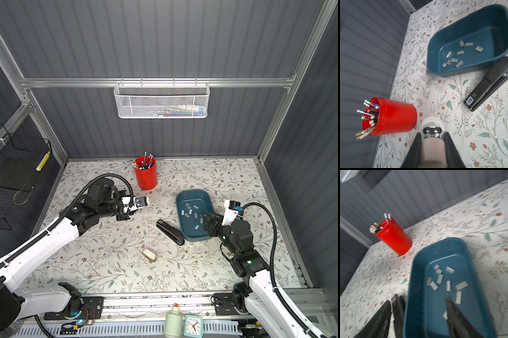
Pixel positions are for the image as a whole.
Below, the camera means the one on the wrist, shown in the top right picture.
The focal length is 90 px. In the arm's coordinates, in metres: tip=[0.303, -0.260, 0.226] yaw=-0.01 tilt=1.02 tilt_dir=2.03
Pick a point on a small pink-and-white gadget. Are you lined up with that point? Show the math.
Small pink-and-white gadget: at (432, 125)
Going straight down, the gripper lands at: (431, 138)
Error right in the image ≈ 0.002 m
Error up in the image ≈ 0.012 m
Image right, in the arm's axes = (cos(yaw), sin(yaw)) = (cos(-0.01), sin(-0.01)) = (1.000, -0.010)
Image up, in the arm's axes = (-sin(yaw), cos(yaw)) = (0.010, 1.000)
Move = error right * image right + error up * image up = 0.002 * (1.000, -0.010) + 0.012 * (0.010, 1.000) = (0.002, 0.012) m
New position = tip + move = (0.303, -0.260) + (0.002, 0.012) = (0.305, -0.248) m
Distance to move = sqrt(0.002^2 + 0.012^2) = 0.012 m
Lined up (within 0.02 m)? 0.012 < 0.02, so yes
